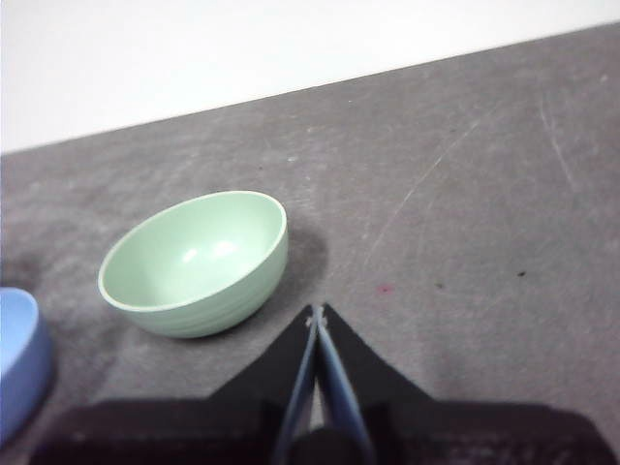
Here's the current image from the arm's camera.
Which is the far one, pixel [136, 260] or pixel [213, 451]?
pixel [136, 260]
How far away does pixel [170, 214] sit from the point where this was shot? Measure in m. Just the number.
0.362
which is nearer, pixel [320, 252] or pixel [420, 300]
pixel [420, 300]
What's nearer the camera in this picture, pixel [263, 358] or pixel [131, 389]?
pixel [263, 358]
Measure how far pixel [136, 260] and pixel [170, 214] are from each other. Measure in m. Just the number.
0.046
If you stretched a string from pixel [131, 389] straight to pixel [263, 358], how long would it be? Measure in m. Just the number.
0.236
